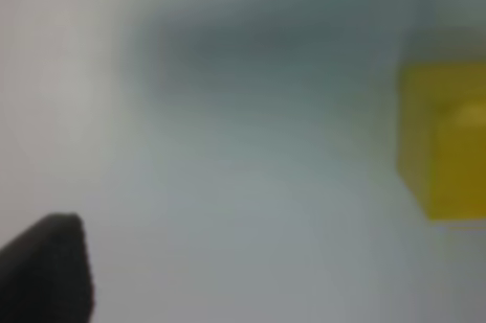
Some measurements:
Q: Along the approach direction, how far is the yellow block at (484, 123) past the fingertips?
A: About 0.070 metres.
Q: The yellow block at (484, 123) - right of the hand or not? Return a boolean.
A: True
